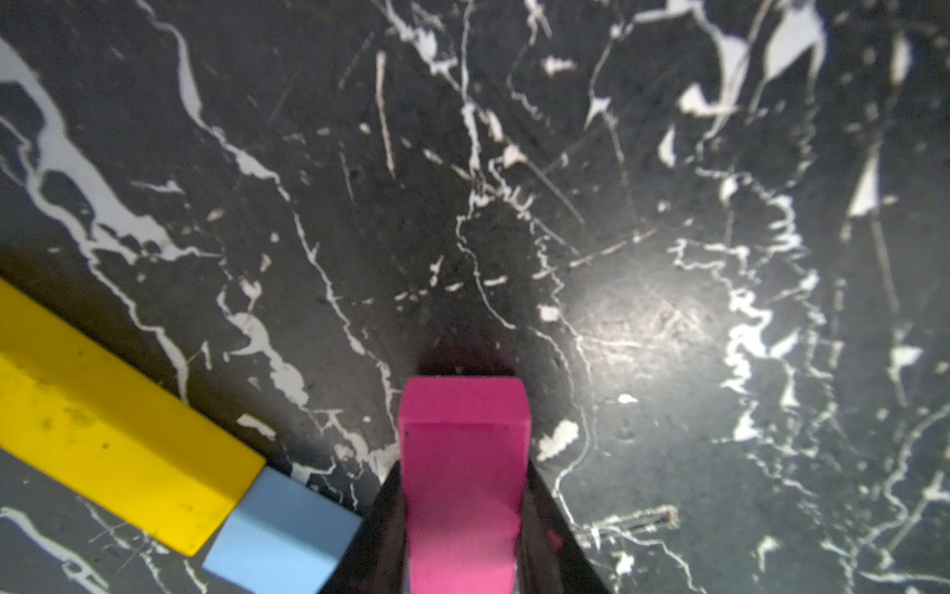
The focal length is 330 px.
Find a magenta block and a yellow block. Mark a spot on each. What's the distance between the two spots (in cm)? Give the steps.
Magenta block: at (463, 417), depth ≈ 7.1 cm
Yellow block: at (94, 425), depth ≈ 8.0 cm
Offset in the image plane ≈ 8.9 cm
Depth offset = 8.0 − 7.1 = 0.9 cm
Distance = √(offset in the image plane² + depth offset²) = √(8.9² + 0.9²) = 8.9 cm
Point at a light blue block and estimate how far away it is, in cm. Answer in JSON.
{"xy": [285, 535], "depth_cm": 8.9}
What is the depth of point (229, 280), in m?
0.079
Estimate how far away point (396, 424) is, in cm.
9.2
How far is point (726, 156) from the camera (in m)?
0.064
